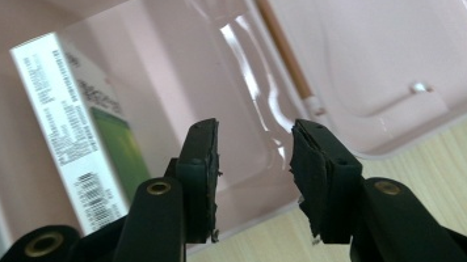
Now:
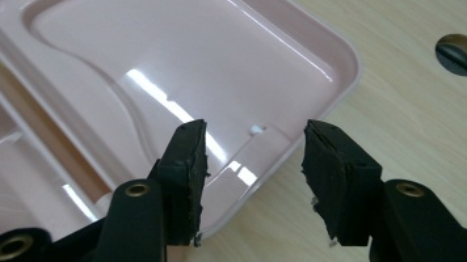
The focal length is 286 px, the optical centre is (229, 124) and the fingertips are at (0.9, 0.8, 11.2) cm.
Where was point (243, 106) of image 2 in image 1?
[409, 62]
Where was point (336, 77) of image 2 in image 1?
out of view
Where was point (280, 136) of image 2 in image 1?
[440, 102]
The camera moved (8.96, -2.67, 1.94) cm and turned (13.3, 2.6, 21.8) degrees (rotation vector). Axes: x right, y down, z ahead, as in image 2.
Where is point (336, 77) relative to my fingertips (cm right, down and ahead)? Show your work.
Same point in image 1: out of view, so can't triangulate
Depth by eye ≈ 18.6 cm
Right of the camera = (x - centre x) * depth / focal length = (336 - 229) * 18.6 / 286 = 7.0 cm
Down from the camera = (y - centre y) * depth / focal length = (77 - 124) * 18.6 / 286 = -3.1 cm
Offset = (right, down, depth) - fingertips = (7.0, -3.1, 18.6) - (0.9, 0.8, 11.2) = (6.1, -3.9, 7.4) cm
Would the fingertips close on that exact spot? no
